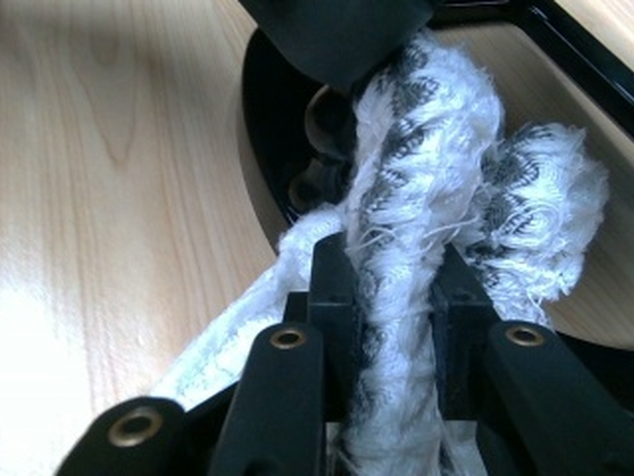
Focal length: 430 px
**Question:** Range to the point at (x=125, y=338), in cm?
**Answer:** 11.4 cm

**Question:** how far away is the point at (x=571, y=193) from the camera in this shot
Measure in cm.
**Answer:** 8.9 cm

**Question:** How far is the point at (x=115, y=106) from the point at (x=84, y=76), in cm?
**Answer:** 1.8 cm

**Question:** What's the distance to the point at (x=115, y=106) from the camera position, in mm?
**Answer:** 154 mm

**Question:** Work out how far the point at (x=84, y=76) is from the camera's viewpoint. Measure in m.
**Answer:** 0.159 m

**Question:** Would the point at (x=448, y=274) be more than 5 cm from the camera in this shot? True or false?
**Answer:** True

